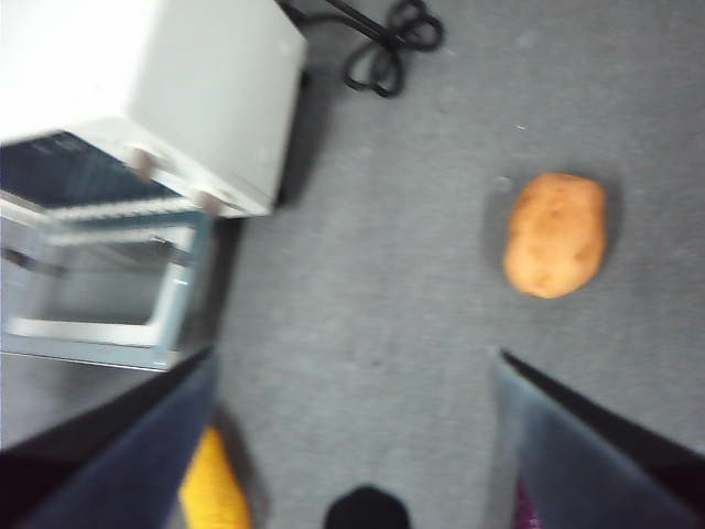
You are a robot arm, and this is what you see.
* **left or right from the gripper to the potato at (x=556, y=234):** right
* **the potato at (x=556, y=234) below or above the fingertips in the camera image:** above
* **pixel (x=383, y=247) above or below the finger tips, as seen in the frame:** above
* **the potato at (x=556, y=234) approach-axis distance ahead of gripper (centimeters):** 20.2
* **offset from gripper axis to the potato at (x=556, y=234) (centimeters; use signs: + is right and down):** (13.1, 3.0)
